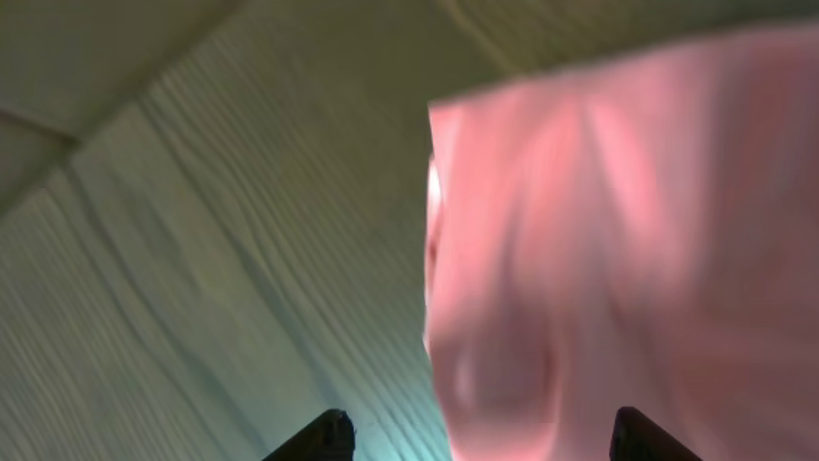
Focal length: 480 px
the pink fabric seen at [681, 244] left or right of hand	Right.
fingertip plane to the pink fabric seen at [681, 244]	5 in.
